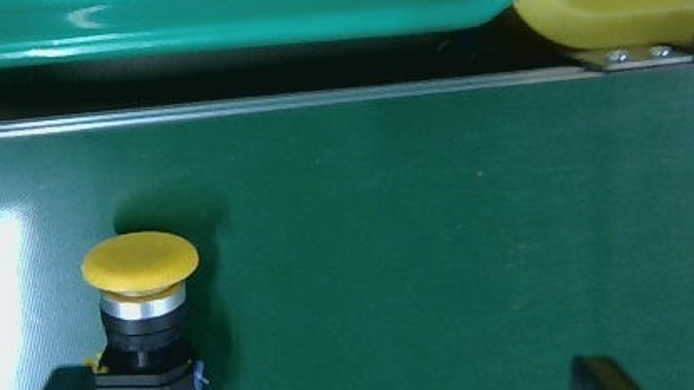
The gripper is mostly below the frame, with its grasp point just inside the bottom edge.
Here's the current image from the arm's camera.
Robot, is the yellow-capped button at column 136, row 265 under 20 centimetres from your finger tips? Answer yes or no. yes
